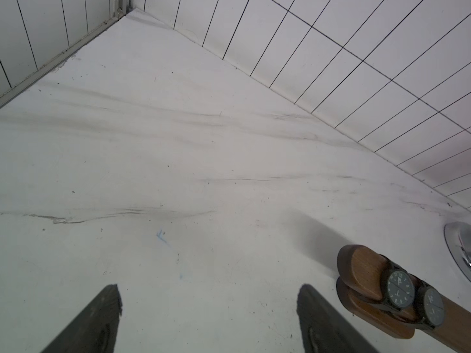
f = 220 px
- Say the depth of the wooden stand at pixel column 364, row 285. Answer in mm. A rough figure will do.
= 250
- Should you shift left or right to be lined up with the wooden stand at pixel column 364, row 285?
= right
